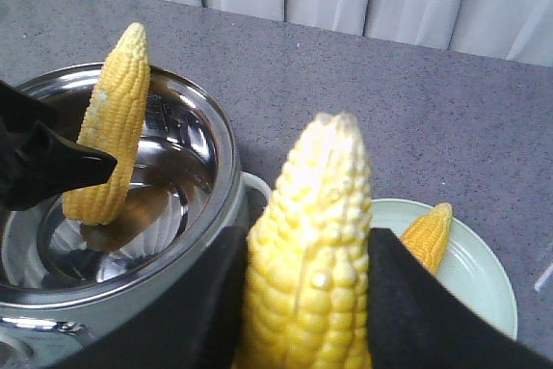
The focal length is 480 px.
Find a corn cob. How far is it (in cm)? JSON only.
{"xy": [112, 124], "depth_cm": 41.7}
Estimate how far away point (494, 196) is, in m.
0.549
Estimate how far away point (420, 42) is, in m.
0.726
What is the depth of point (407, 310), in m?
0.080
